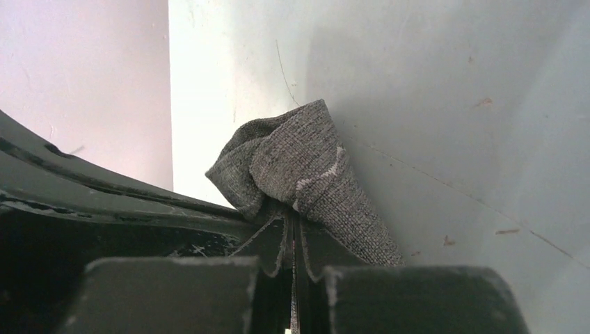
- I wonder if the point at x=344, y=156 is further away from the camera than the point at x=179, y=108.
- No
- Estimate the camera's range to the point at x=114, y=138. (in inches) Tell me briefly.
- The camera is 17.2 in from the point at x=114, y=138.
- In this image, is the point at x=435, y=87 over 2 in away from the camera?
- Yes
- closer to camera: the point at x=299, y=14 or the point at x=454, y=157? Tell me briefly.
- The closer one is the point at x=454, y=157.
